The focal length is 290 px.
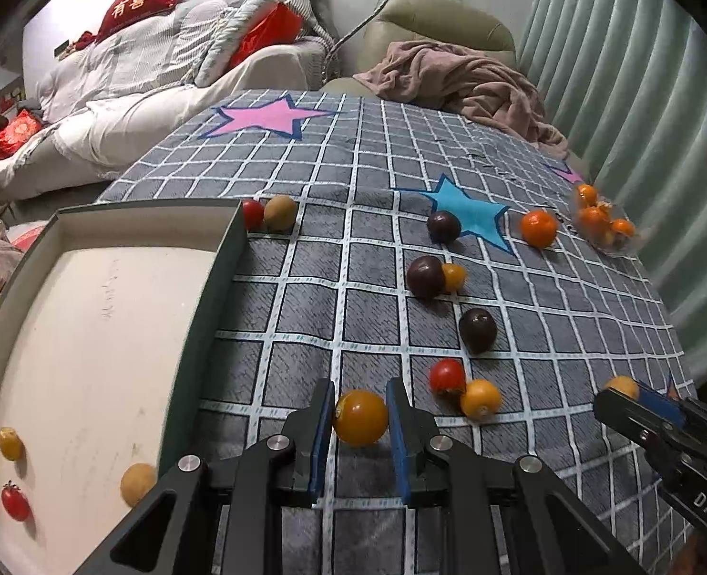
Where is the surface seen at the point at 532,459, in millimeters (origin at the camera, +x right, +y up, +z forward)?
(49, -46, 59)

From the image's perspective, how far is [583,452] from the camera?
127 millimetres

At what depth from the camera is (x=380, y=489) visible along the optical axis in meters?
0.114

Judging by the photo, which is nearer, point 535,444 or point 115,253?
point 535,444

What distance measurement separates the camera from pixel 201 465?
62 mm

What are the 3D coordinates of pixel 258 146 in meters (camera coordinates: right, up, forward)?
(-0.114, 0.171, 0.312)

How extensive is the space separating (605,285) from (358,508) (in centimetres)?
33.6

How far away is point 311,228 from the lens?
0.737 ft

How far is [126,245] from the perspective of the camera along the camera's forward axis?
0.606 ft

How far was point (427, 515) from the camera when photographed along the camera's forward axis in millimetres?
107

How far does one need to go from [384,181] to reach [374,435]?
24.5 centimetres

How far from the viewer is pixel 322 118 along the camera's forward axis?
15.62 inches

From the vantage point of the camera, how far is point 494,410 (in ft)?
0.441

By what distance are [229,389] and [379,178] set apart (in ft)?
0.781

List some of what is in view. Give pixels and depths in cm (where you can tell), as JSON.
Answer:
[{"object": "pale round fruit", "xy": [138, 484], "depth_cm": 7.8}, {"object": "yellow tomato", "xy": [10, 444]}, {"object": "mandarin", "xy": [539, 228], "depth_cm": 23.9}, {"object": "pink blanket", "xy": [462, 89], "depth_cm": 75.1}, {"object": "green box", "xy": [205, 313], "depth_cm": 13.6}, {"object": "red tomato", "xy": [15, 500]}]

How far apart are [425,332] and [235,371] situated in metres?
0.113

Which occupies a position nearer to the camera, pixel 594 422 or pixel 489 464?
pixel 489 464
